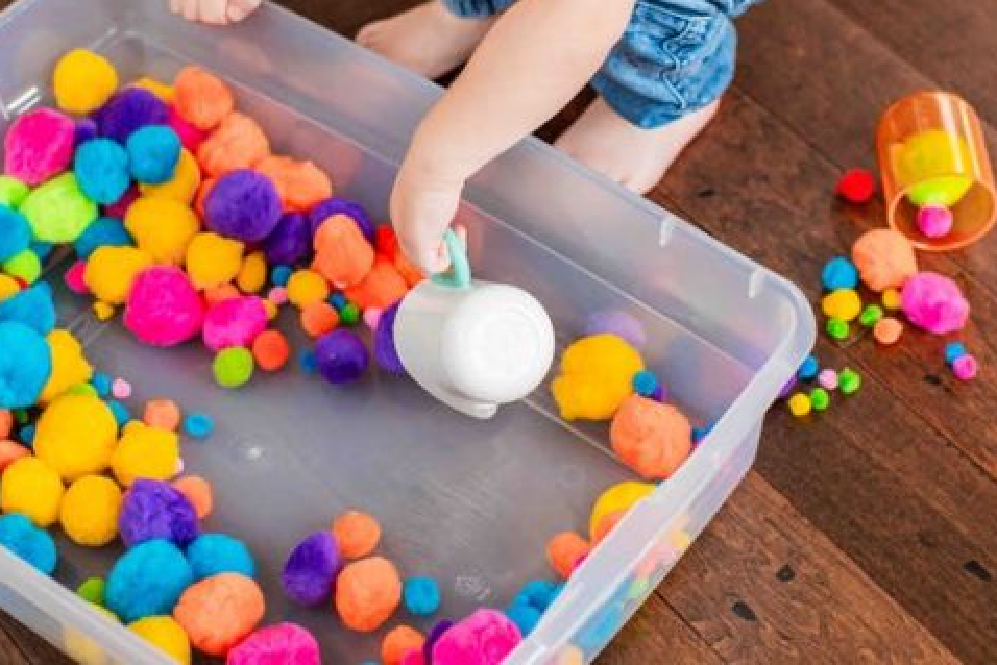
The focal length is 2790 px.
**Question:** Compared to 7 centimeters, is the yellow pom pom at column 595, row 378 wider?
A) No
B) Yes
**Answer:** A)

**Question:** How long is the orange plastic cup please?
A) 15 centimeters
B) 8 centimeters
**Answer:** B)

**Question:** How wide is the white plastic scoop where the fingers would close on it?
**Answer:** 7 centimeters

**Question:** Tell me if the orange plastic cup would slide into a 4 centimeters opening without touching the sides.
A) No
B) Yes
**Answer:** A)

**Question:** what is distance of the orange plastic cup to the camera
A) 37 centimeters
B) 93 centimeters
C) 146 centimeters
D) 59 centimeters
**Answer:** C)

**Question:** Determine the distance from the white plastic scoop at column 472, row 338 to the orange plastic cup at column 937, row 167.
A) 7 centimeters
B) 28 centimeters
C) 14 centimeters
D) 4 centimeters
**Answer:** B)

